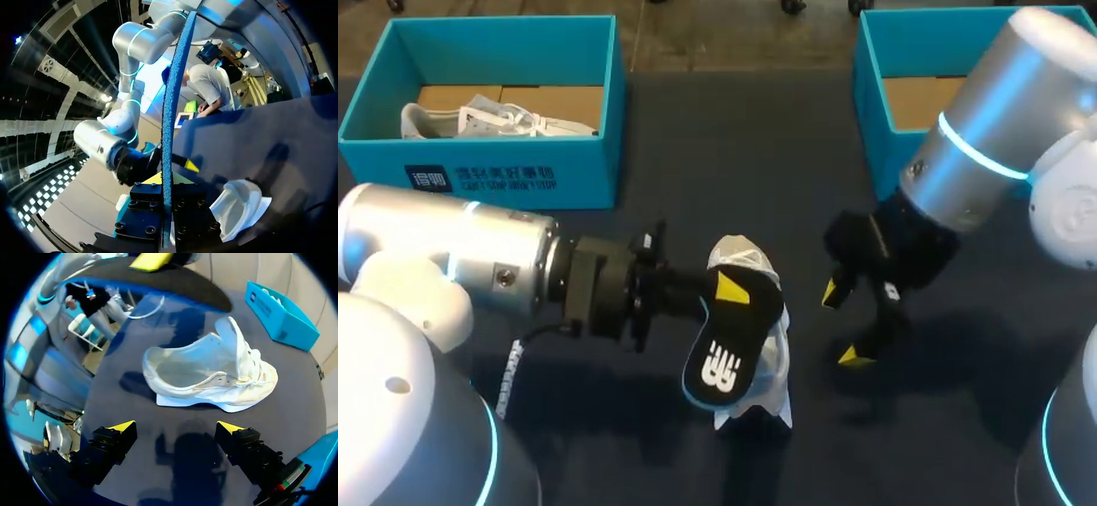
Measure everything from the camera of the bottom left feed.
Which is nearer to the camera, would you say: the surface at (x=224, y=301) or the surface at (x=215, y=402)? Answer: the surface at (x=224, y=301)
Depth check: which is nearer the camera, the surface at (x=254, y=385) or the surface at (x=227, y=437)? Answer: the surface at (x=227, y=437)
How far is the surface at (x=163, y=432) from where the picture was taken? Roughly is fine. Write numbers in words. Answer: twenty-two centimetres
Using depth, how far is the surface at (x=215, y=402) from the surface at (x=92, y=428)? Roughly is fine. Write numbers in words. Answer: thirty-four centimetres
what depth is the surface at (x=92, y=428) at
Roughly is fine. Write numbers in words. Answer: twenty-four centimetres
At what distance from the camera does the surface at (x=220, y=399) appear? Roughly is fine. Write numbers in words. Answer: eighteen centimetres
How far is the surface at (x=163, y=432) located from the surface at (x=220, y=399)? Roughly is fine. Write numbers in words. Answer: thirteen centimetres
